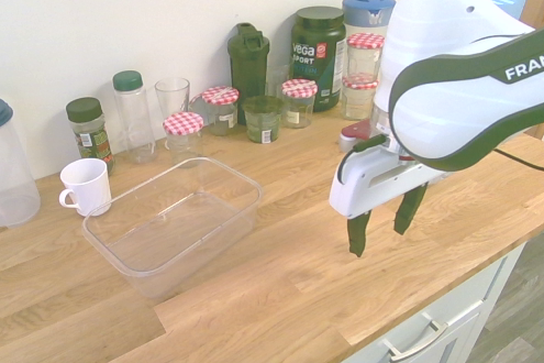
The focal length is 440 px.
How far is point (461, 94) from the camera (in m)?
0.340
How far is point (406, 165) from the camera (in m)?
0.546
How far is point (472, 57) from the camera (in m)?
0.335
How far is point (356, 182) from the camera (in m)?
0.506
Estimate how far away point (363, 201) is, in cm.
53.3
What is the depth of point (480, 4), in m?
0.409
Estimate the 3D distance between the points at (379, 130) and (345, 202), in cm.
9.3
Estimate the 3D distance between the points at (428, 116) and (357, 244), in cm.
28.3
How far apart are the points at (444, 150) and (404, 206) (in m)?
0.284
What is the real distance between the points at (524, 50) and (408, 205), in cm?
34.7
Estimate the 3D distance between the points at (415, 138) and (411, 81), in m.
0.048
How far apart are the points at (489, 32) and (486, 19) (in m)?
0.013
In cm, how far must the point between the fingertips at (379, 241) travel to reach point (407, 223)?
4.6
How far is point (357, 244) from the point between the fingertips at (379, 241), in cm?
5.6
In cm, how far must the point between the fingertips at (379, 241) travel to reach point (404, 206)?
6.2
